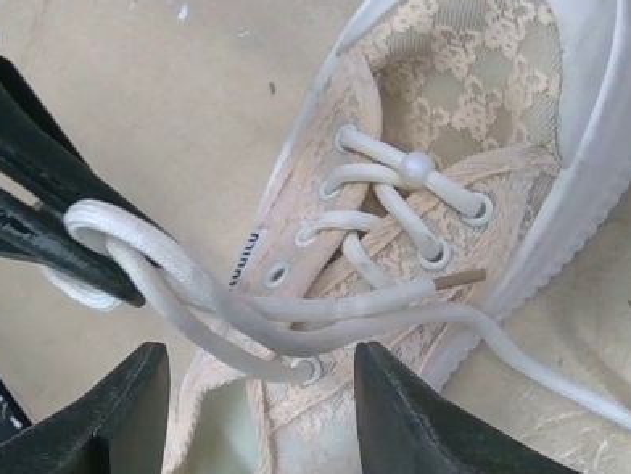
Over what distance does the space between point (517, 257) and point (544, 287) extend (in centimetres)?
4.5

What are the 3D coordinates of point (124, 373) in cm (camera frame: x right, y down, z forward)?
(-3.3, 2.4, 11.9)

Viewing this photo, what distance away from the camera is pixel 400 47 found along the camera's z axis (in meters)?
0.209

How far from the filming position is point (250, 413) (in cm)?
20.4

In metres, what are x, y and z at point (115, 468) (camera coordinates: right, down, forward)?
(-0.027, 0.031, 0.092)

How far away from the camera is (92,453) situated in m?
0.085

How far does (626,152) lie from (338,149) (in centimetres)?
7.8

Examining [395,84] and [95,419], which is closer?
[95,419]

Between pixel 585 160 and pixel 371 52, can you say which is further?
pixel 371 52

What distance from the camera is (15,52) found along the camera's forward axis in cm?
38.0

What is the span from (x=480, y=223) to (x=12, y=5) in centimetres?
31.3

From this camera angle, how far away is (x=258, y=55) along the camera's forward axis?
0.958ft

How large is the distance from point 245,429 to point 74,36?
240 mm

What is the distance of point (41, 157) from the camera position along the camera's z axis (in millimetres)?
137

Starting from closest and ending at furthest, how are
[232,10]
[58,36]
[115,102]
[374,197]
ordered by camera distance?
1. [374,197]
2. [232,10]
3. [115,102]
4. [58,36]

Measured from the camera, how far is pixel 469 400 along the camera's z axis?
0.241 m

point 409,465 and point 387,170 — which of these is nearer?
point 409,465

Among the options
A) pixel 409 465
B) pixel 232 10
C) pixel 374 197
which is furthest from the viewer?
pixel 232 10

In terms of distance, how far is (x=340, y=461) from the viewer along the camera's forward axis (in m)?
0.203

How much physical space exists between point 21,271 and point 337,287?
9.70 inches

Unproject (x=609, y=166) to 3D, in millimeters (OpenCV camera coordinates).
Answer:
(76, -18, 189)

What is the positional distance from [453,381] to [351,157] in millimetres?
89

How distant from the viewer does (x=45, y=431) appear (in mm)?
92
